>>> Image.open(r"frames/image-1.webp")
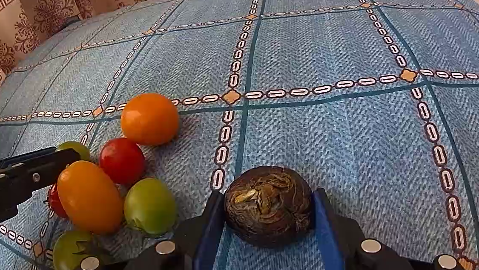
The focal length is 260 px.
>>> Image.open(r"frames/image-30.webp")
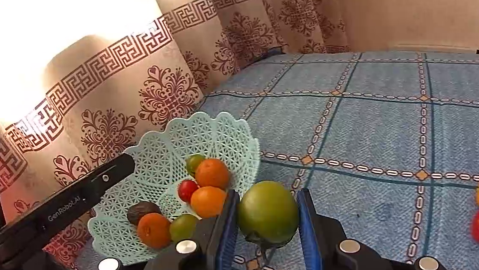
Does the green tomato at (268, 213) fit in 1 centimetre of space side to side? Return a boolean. false
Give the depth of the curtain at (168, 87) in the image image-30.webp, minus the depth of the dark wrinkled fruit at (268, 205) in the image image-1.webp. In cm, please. 33.1 centimetres
